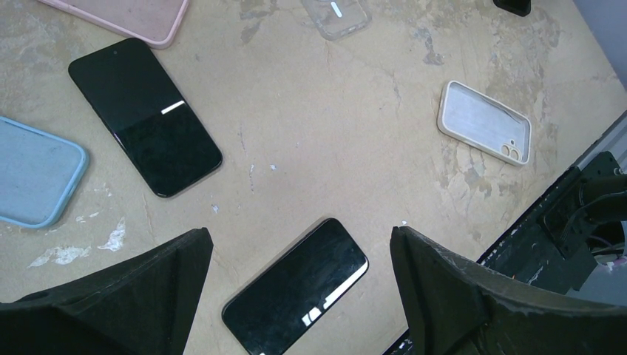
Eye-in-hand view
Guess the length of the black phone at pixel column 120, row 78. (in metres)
0.148 metres
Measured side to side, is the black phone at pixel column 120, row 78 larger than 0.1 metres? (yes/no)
no
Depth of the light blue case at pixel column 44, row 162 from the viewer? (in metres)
0.262 metres
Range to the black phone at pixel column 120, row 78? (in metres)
0.290 metres
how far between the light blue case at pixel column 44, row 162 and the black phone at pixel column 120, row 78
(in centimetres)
9.6 centimetres
